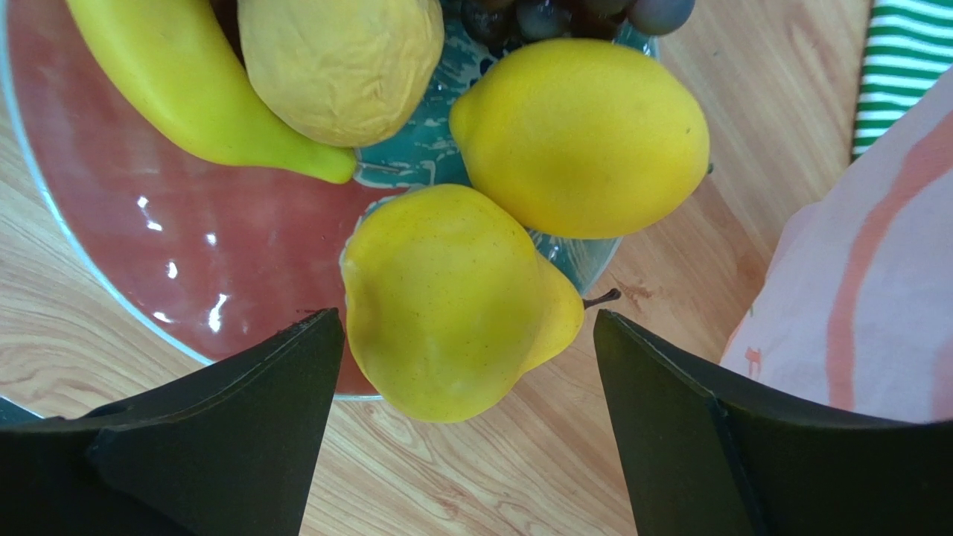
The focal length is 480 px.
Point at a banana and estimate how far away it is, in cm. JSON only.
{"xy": [157, 42], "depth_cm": 12.3}
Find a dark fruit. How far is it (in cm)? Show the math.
Location: (488, 24)
Edge pixels: (463, 25), (512, 25)
Span in pixels = 512 − 463 = 49 px
Physical span ≈ 1.7 cm
Depth = focal length × physical span ÷ span in pixels = 480 × 1.7 ÷ 49 = 16.7 cm
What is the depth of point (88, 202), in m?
0.14
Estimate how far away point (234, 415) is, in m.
0.08
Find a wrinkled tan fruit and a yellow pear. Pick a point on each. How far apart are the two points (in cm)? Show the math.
Wrinkled tan fruit: pixel (342, 54), depth ≈ 12.1 cm
Yellow pear: pixel (464, 307), depth ≈ 13.2 cm
Gap in the image plane ≈ 7.2 cm
Depth gap = 13.2 − 12.1 = 1.1 cm
Total distance = √(gap in the image plane² + depth gap²) = √(7.2² + 1.1²) = 7.3 cm
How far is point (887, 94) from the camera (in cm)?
26.3
